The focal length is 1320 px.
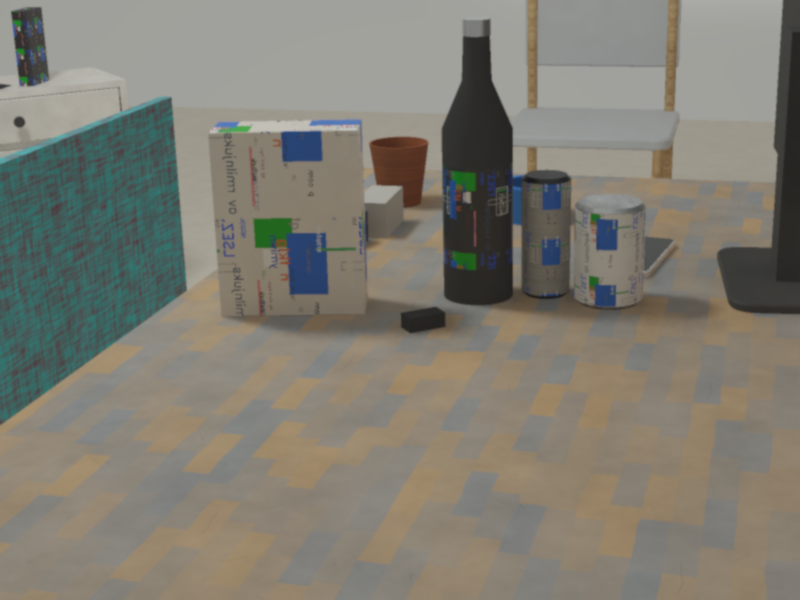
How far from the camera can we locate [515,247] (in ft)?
5.380

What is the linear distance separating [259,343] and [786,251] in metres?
0.579

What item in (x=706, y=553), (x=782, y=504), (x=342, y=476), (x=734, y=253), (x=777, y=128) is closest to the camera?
(x=706, y=553)

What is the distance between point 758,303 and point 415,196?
1.968 feet

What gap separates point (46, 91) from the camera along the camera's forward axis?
10.536 ft

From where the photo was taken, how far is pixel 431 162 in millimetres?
5224

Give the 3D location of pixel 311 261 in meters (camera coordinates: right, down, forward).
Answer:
(-0.093, -0.041, 1.393)

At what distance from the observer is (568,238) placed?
1431 millimetres

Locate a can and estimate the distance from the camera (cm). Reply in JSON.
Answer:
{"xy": [546, 234], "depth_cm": 141.7}

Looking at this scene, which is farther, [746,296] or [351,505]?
[746,296]

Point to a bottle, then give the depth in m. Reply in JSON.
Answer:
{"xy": [477, 180], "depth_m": 1.386}

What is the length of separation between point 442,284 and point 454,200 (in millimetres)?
134

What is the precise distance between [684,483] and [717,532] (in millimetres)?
79

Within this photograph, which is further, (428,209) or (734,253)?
(428,209)

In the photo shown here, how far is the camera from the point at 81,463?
1.073 m

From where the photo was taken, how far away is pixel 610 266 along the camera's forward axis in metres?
1.385

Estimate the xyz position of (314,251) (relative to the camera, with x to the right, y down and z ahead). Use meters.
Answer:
(-0.090, -0.051, 1.389)

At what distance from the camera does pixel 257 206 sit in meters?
1.376

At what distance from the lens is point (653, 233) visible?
1684 mm
